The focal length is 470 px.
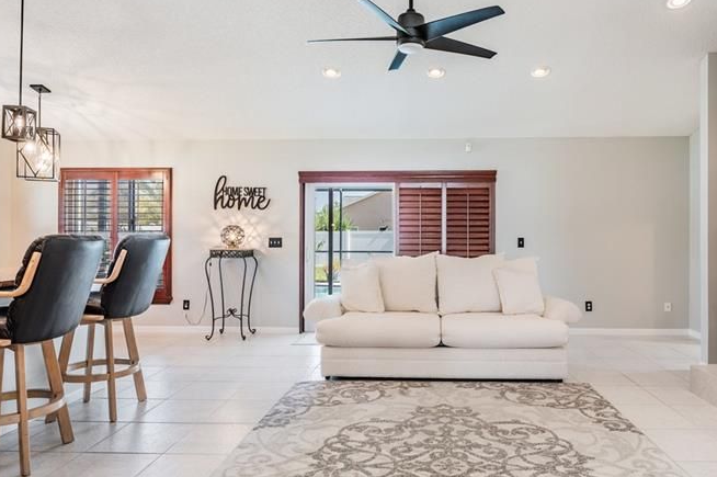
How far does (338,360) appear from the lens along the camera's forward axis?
3931mm

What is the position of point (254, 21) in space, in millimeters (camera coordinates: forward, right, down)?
(3732, -768, -1662)

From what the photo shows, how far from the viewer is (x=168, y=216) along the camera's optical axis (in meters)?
6.31

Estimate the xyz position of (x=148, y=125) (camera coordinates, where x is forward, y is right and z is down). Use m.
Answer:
(5.90, -2.43, -1.33)

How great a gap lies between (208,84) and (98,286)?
2.27 m

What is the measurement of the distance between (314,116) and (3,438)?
12.5ft

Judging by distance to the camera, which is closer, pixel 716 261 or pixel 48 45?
pixel 716 261

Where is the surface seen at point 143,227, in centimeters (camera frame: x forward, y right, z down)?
(637, -269, -14)

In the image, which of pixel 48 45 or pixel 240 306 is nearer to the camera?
pixel 48 45

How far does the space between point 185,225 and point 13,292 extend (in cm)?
405

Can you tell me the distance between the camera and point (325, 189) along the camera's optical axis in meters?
6.29

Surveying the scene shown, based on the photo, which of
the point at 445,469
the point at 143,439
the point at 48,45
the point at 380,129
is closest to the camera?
the point at 445,469

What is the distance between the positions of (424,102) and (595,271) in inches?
115

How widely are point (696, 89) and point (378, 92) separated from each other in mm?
3071

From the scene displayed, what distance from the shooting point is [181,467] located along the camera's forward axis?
7.98ft

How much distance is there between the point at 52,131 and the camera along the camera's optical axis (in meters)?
3.80

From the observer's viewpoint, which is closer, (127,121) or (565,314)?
(565,314)

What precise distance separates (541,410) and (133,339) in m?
2.83

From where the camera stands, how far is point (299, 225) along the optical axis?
6068mm

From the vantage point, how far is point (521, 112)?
4987 mm

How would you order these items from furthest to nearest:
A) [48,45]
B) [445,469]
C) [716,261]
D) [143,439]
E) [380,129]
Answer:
1. [380,129]
2. [48,45]
3. [716,261]
4. [143,439]
5. [445,469]

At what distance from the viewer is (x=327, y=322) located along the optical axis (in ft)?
13.0

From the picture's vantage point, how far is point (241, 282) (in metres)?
6.20
